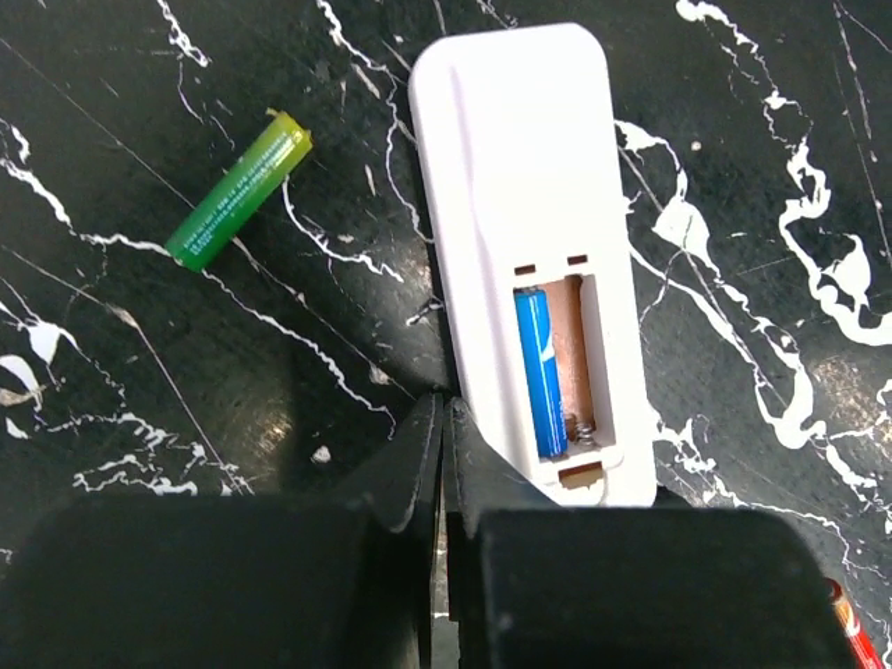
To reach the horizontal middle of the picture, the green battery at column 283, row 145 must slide right.
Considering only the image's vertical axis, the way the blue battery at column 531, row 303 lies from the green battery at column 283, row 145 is down.
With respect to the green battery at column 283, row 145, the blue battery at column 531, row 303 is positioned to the right in the frame.
